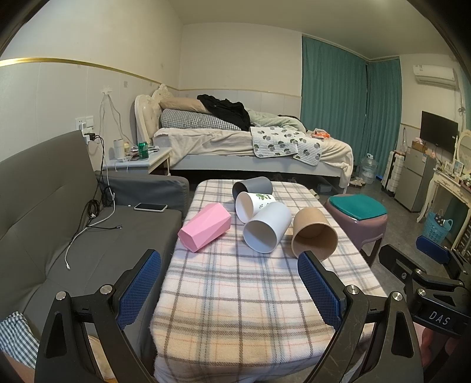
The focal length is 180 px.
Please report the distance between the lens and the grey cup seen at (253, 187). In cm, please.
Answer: I'd say 46.8 centimetres.
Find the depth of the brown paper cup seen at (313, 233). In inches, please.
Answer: Maybe 13.9 inches.
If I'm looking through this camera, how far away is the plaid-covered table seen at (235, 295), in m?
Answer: That's 0.247 metres.
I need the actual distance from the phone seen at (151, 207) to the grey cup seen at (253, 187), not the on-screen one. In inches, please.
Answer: Somewhere around 23.4 inches.
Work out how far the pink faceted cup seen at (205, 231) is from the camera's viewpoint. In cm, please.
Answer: I'd say 32.1 centimetres.
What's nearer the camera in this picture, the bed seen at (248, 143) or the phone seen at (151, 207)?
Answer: The phone is closer to the camera.
